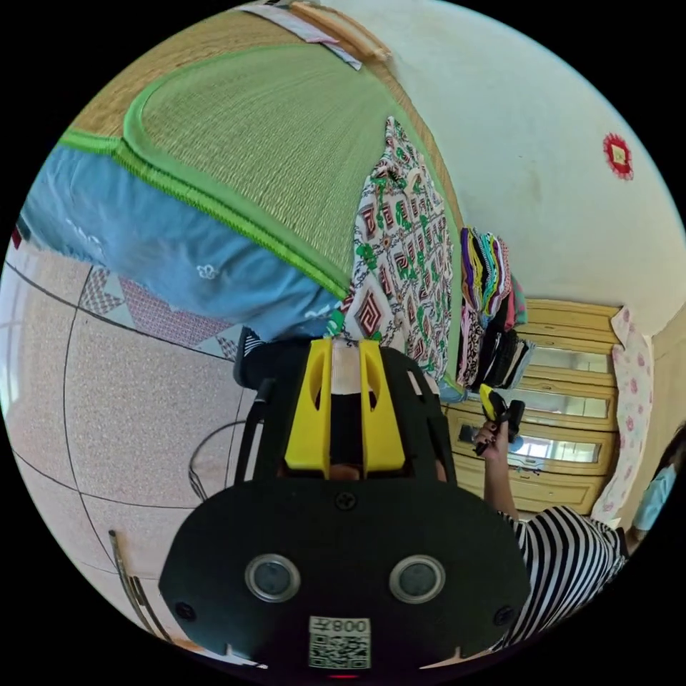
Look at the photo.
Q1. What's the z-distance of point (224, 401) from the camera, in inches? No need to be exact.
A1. 33 inches.

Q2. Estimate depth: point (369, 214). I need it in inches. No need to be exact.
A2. 12 inches.

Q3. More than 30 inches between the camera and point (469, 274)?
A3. Yep.

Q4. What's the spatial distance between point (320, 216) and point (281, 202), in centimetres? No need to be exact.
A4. 6 centimetres.

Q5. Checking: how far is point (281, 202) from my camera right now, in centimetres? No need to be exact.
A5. 19 centimetres.

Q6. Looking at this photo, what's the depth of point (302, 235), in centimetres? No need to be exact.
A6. 22 centimetres.

